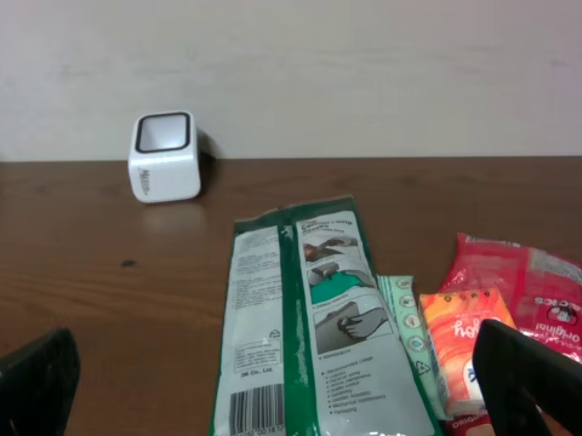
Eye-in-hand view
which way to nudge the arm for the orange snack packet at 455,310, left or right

right

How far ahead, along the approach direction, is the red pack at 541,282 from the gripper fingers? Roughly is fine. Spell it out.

one hundred seventy-four millimetres

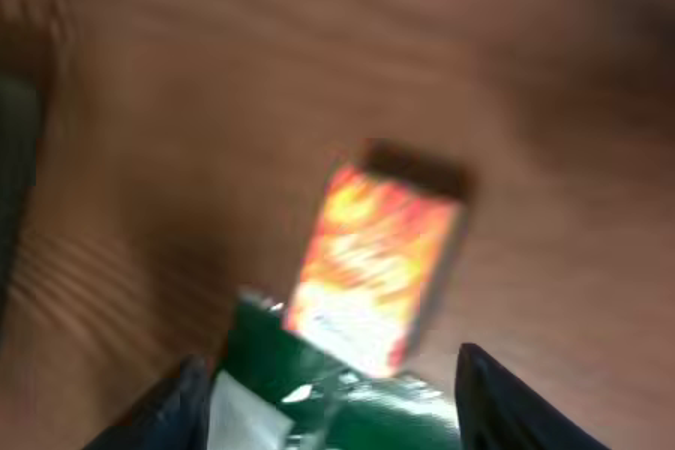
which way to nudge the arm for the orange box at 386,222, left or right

right

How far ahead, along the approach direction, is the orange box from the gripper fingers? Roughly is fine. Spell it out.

one hundred seven millimetres

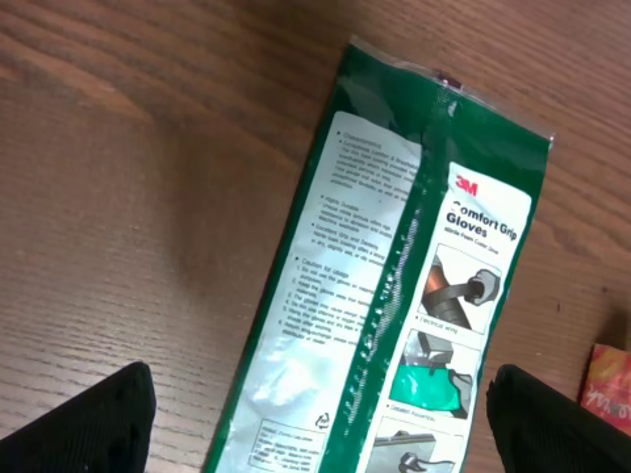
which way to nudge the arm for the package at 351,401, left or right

right

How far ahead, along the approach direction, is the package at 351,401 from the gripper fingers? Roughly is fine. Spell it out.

eighty-six millimetres

